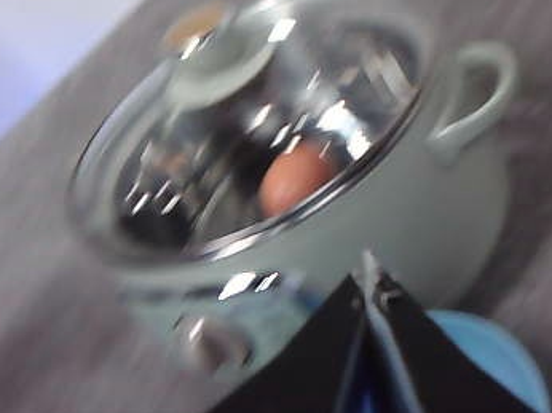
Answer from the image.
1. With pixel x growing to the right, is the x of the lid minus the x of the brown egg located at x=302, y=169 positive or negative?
Negative.
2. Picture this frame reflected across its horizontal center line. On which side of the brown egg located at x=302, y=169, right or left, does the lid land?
Left.
